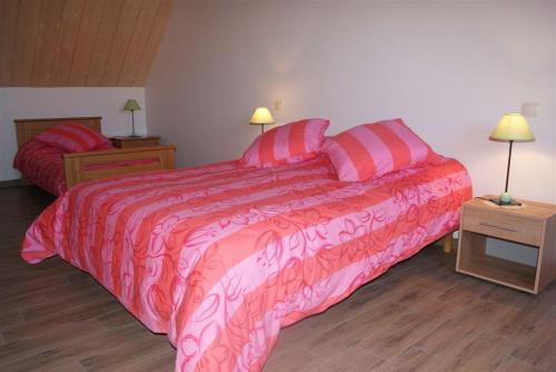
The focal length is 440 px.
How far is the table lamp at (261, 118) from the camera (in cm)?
425.4
